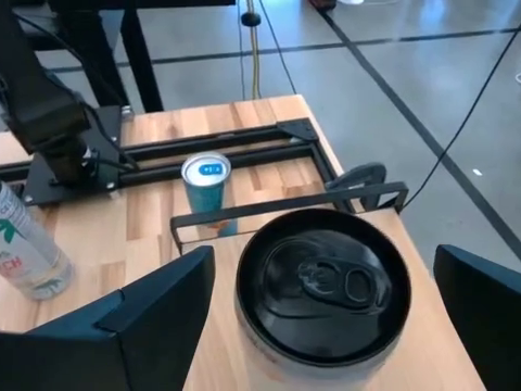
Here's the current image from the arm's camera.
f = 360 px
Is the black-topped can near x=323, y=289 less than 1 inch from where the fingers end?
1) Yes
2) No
1)
